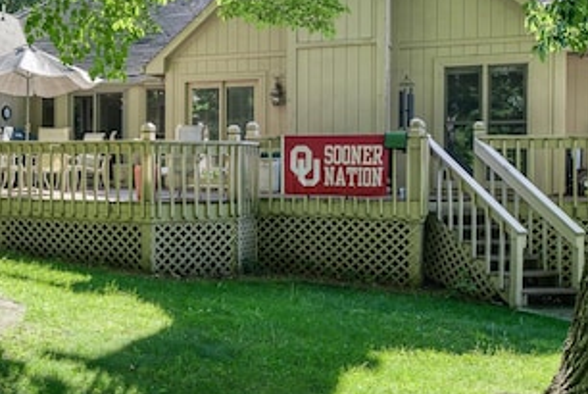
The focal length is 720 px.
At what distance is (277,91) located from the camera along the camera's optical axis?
12.4 metres

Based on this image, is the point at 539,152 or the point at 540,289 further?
the point at 539,152

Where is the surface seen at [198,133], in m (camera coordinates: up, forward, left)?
(1.05, 11.79, 1.58)

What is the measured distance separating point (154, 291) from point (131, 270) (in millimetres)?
1329

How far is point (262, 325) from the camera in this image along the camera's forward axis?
21.9 ft

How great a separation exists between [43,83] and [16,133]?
10.4 feet

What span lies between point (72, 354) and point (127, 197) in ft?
14.5

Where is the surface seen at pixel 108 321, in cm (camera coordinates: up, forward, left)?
(-112, 635, 166)

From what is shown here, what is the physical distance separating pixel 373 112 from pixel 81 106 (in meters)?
6.85

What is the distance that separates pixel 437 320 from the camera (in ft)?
25.1

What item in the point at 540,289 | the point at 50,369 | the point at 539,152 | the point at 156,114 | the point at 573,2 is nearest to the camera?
the point at 50,369

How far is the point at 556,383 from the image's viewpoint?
4.52 meters

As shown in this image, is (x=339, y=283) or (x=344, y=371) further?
(x=339, y=283)

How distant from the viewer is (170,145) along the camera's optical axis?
29.8 ft

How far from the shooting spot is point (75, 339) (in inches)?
222

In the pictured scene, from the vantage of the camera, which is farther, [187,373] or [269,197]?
[269,197]

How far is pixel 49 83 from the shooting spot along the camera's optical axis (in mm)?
12135

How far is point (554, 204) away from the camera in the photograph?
9.85m

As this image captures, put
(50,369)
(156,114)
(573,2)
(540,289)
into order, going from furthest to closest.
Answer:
(156,114) > (540,289) > (573,2) > (50,369)

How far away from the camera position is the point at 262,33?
1255 centimetres

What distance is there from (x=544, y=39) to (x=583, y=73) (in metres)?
4.64

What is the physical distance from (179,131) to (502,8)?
538 cm

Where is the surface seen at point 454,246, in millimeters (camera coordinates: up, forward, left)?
(-594, 9379, -1910)
